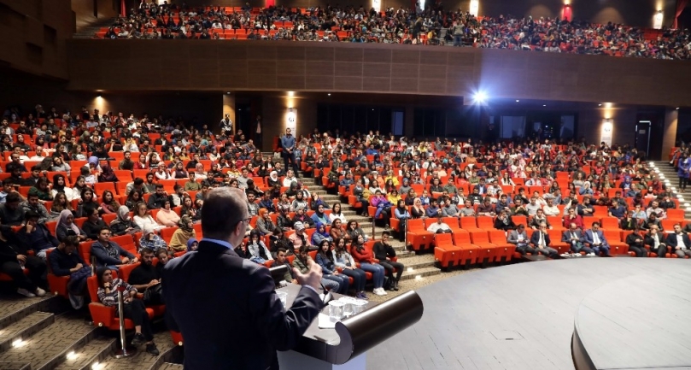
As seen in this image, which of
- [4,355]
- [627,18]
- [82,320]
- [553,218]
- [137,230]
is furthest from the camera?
[627,18]

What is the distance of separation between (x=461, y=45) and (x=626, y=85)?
5.22 meters

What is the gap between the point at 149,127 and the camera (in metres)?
11.5

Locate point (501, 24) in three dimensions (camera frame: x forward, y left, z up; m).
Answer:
(15.05, -5.30, 5.45)

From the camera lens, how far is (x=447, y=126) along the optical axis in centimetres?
1548

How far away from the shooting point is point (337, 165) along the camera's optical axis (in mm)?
10062

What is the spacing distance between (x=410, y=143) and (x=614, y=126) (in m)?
7.73

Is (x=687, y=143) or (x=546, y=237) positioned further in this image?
(x=687, y=143)

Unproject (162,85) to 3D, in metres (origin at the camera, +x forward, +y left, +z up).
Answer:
(12.24, 5.04, 2.76)

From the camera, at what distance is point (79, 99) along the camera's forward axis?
12648 mm

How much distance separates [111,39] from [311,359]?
43.0 ft

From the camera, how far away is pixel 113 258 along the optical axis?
4.54 metres

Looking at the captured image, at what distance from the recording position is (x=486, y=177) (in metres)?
10.6

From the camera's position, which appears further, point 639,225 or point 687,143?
point 687,143

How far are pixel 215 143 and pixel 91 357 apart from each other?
8.02m

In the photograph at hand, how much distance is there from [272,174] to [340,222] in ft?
9.29

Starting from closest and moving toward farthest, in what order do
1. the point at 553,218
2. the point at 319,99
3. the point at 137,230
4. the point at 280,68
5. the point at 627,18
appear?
the point at 137,230, the point at 553,218, the point at 280,68, the point at 319,99, the point at 627,18

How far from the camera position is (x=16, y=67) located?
9953mm

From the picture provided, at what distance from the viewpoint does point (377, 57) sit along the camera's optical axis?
1244 centimetres

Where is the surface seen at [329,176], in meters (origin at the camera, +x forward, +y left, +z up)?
(9.80, 0.36, 0.19)

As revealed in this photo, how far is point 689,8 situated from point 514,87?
37.9 ft

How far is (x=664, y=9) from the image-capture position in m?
18.1

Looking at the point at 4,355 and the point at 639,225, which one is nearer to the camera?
the point at 4,355
